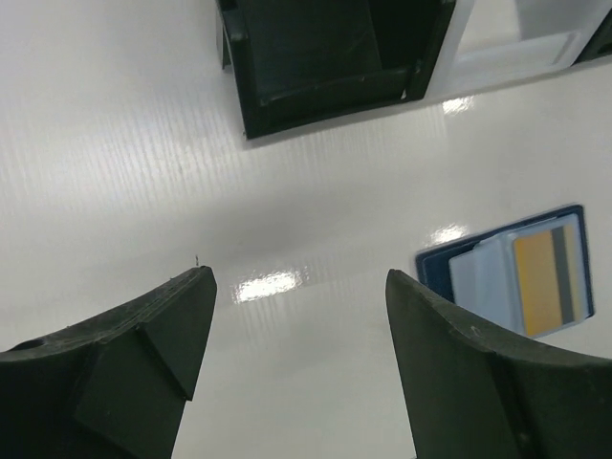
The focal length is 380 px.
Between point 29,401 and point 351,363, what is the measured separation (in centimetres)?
25.6

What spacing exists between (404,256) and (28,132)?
0.263 m

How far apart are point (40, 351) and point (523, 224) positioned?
33.4 cm

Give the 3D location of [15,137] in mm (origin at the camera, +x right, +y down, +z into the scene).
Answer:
(-176, -57, 221)

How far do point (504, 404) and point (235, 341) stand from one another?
23.0 cm

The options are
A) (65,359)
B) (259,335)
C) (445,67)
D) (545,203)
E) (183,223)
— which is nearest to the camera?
(65,359)

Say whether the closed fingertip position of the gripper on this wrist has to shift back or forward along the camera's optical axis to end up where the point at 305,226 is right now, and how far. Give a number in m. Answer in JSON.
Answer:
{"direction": "forward", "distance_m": 0.117}

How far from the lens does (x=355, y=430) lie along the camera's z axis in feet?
0.971

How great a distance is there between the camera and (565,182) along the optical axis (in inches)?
12.38

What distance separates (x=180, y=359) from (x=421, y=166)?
228 mm

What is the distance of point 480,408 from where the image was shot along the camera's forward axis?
0.064 metres

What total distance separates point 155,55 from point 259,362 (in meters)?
0.217

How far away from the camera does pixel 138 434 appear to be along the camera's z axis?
0.282ft

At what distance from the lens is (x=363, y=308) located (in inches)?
11.21

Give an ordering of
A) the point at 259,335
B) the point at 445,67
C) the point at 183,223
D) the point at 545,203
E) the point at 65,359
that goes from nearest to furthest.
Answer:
the point at 65,359, the point at 445,67, the point at 183,223, the point at 259,335, the point at 545,203

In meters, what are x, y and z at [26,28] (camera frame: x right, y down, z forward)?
(-0.165, -0.119, 0.216)

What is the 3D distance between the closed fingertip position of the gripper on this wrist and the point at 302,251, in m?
0.119

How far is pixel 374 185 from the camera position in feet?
0.903

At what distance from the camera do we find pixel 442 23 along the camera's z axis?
19.9 cm

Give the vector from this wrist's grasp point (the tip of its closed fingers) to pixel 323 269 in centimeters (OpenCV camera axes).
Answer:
(1.4, 1.0, 12.4)

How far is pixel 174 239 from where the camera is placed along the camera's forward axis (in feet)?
0.813

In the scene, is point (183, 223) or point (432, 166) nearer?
point (183, 223)

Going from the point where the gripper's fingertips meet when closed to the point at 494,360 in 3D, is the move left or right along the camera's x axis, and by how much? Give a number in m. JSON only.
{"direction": "right", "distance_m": 0.035}

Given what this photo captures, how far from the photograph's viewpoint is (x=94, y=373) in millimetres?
68

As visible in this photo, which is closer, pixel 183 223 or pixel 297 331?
pixel 183 223

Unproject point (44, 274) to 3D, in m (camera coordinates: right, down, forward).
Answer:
(-0.167, 0.026, 0.232)

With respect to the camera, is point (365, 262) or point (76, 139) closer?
point (76, 139)
